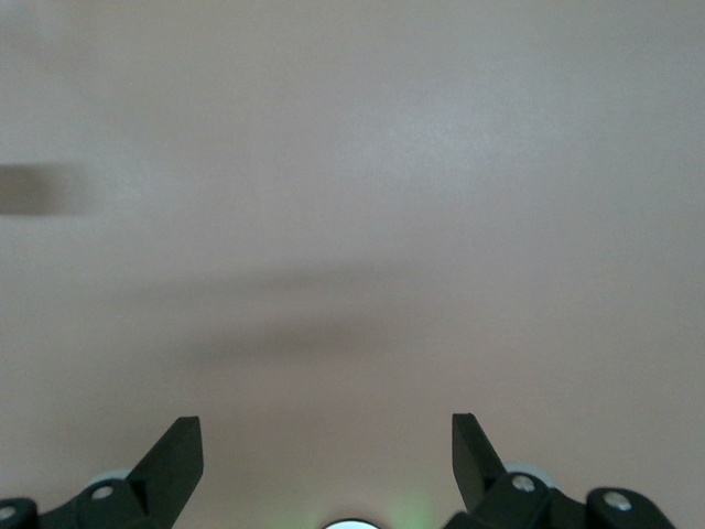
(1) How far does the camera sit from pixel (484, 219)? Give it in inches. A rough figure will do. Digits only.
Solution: 24
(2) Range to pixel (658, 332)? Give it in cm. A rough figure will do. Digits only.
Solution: 63
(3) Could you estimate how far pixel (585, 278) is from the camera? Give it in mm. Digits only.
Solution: 619
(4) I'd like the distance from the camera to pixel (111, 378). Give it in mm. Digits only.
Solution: 685
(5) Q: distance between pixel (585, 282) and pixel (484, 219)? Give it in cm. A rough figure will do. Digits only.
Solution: 18
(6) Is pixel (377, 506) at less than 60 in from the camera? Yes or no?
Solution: yes
